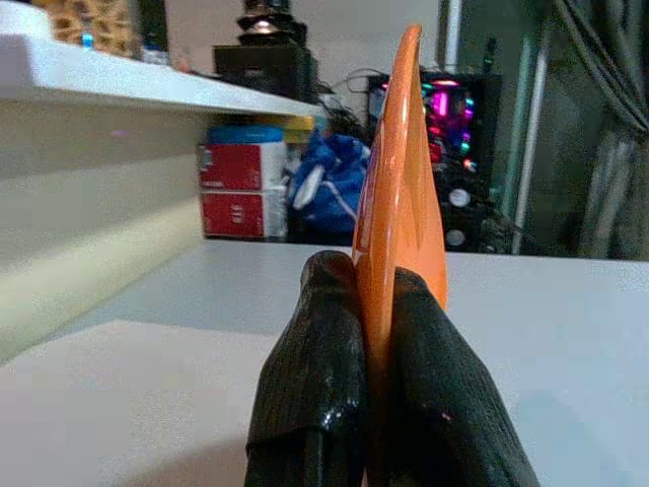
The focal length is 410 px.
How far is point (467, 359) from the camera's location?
63 millimetres

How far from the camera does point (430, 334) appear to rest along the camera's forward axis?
64 mm

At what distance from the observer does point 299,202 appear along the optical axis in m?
0.90

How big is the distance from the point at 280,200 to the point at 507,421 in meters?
0.88

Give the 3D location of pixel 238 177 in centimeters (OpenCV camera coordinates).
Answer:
(-19.3, -14.5, 89.2)

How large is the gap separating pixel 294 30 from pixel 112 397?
1.07 m

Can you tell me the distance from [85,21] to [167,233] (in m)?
0.42

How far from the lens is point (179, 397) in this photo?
37.4 cm

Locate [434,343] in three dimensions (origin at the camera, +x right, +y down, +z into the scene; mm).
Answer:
(16, 15, 63)

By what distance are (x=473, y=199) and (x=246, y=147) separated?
606 millimetres

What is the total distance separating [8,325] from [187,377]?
0.25 meters

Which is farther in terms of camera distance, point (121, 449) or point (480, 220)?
point (480, 220)

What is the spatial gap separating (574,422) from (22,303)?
0.60m

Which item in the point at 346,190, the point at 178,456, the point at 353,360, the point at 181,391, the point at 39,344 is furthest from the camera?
the point at 346,190

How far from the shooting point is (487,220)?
108.5 cm

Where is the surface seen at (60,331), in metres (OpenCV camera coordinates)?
(-0.328, 0.106, 0.501)

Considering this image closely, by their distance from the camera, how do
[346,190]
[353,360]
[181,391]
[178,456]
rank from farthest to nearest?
[346,190], [181,391], [178,456], [353,360]

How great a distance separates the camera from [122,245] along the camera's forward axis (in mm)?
669

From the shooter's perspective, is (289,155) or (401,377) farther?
(289,155)

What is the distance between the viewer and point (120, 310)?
1.818 feet

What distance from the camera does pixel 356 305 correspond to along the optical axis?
71 millimetres

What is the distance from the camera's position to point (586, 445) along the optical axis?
12.28 inches
